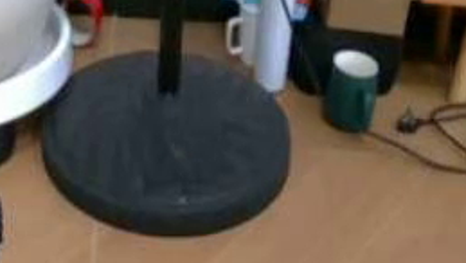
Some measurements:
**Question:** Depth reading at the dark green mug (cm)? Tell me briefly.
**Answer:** I'd estimate 103.8 centimetres.

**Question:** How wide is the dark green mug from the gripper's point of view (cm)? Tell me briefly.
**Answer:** Best guess: 8.1 centimetres.

